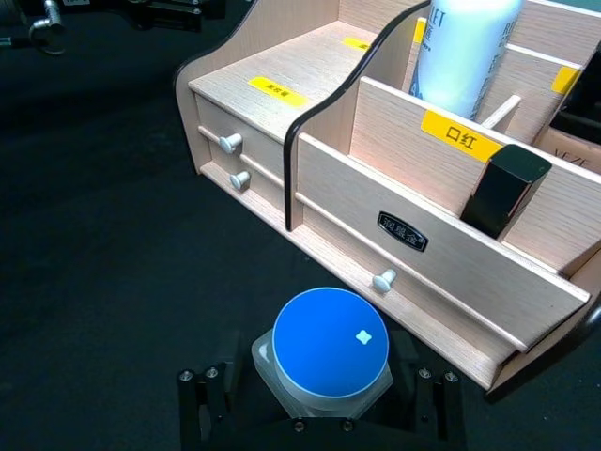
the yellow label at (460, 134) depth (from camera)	20.4 centimeters
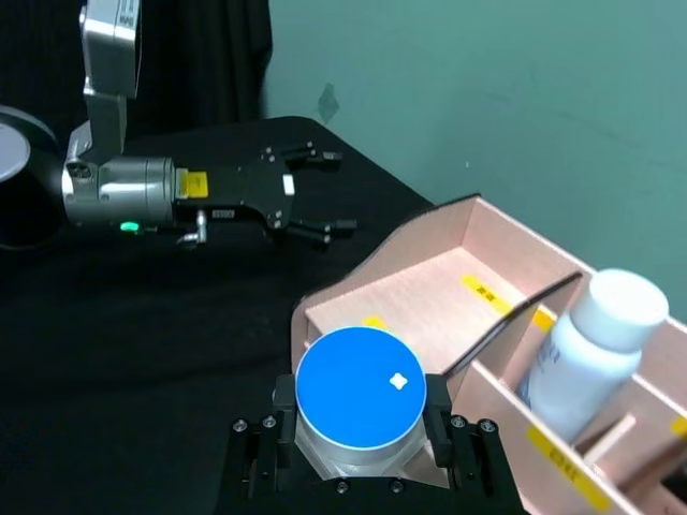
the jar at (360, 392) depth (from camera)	14.6 centimeters
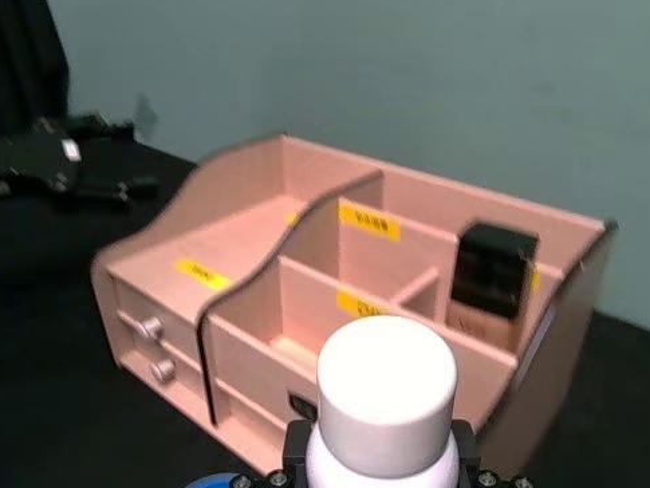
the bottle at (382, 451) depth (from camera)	11.7 centimeters
